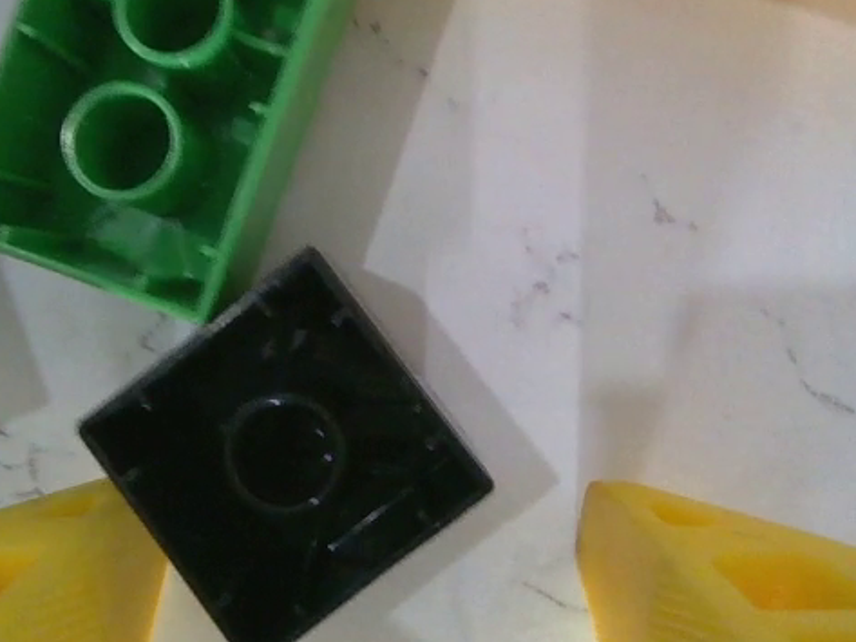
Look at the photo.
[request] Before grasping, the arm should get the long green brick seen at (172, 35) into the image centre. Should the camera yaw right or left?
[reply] Left.
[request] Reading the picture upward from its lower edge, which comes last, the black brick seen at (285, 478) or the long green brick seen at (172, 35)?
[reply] The long green brick.
